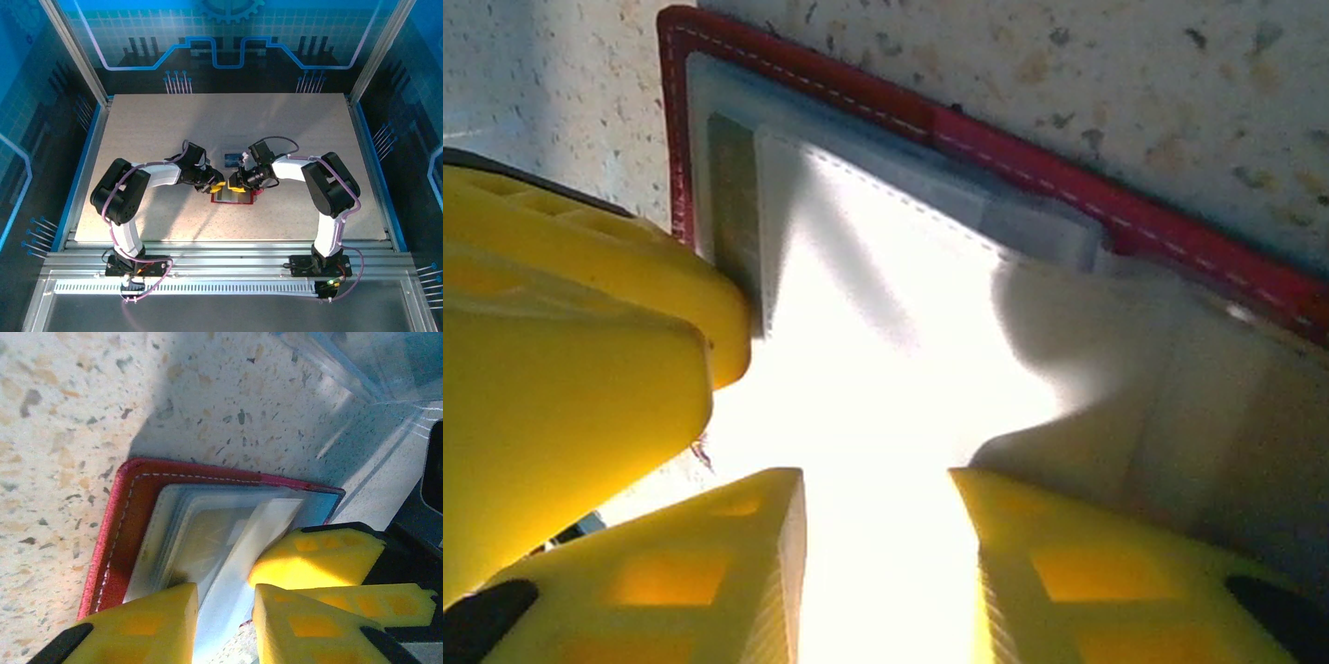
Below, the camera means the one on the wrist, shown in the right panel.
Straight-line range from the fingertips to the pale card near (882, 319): 0.024 meters.
